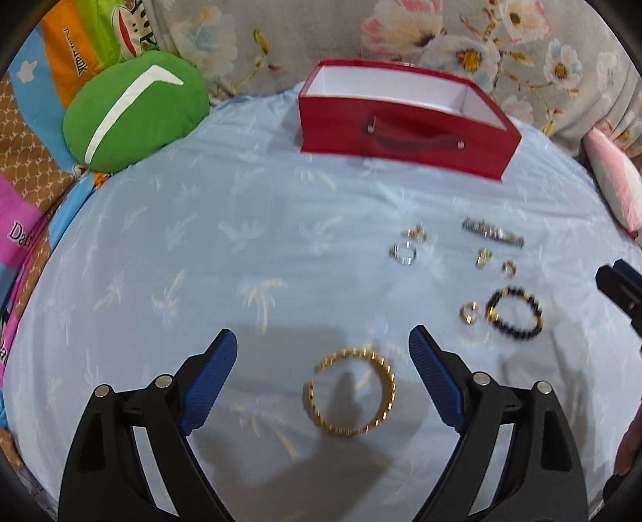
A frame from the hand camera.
### What depth would a depth sensor at the camera report for pixel <363, 230>, in millimeters? Digits only.
234

### What is the depth value of pixel <273, 203>, in millimeters? Digits only.
262

### Calculate the distance from pixel <363, 230> to pixel <524, 337>. I need it in millimeters. Digits only.
188

### depth of pixel <524, 337>
I need it in millimeters. Digits only.
155

### is pixel <159, 164> more distant from the lens than pixel <223, 395>
(Y/N)
Y

### What is the distance between the camera and pixel <235, 285>, in millimeters? Digits only.
199

### Depth to pixel <382, 143>, please. I need it in millimeters. Digits only.
279

